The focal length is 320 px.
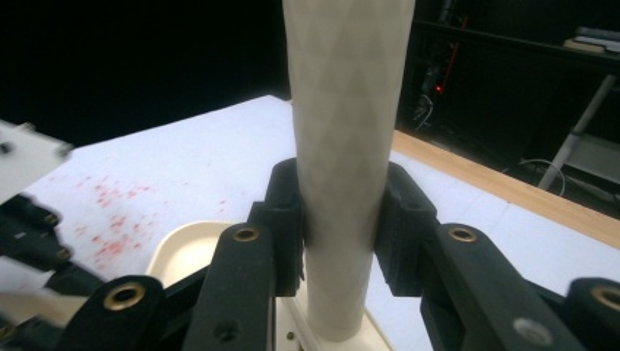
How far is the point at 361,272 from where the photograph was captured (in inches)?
3.92

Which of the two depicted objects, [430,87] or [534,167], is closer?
[534,167]

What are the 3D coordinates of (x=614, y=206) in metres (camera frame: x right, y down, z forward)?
(1.321, 0.132, 1.362)

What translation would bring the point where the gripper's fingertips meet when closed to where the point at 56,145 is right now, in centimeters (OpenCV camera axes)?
(-12.7, -2.3, 3.4)

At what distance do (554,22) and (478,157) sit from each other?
0.656m

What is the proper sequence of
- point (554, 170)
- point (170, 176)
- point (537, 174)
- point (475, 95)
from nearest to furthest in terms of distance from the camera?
point (170, 176) < point (554, 170) < point (537, 174) < point (475, 95)

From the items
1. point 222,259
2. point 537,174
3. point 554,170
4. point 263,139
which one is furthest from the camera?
point 537,174

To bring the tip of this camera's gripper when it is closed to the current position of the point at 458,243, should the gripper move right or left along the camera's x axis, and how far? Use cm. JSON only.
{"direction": "right", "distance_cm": 2.3}

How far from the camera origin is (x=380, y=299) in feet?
0.761

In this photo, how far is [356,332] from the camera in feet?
0.436

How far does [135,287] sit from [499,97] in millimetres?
1773

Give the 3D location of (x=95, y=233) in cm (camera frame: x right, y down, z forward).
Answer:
(-17.8, 4.8, 26.3)

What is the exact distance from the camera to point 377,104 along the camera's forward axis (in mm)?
67

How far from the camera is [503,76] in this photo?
146.8cm

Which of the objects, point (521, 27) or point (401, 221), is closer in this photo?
point (401, 221)

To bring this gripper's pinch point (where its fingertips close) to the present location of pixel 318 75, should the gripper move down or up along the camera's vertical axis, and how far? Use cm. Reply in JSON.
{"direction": "up", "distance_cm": 2.9}

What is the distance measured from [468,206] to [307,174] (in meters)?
0.304

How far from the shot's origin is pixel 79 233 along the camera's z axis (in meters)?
0.262

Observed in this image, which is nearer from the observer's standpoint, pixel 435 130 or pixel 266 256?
pixel 266 256

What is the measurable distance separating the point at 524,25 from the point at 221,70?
53.95 inches

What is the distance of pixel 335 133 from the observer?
0.230 ft

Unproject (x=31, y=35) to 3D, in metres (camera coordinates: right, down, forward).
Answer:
(-0.550, -0.279, 0.626)

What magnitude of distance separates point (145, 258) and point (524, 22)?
5.873 ft

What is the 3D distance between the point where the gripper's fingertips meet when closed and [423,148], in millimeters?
393

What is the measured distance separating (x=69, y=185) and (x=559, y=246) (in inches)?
18.69

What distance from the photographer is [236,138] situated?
1.371ft

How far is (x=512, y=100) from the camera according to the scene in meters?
1.458
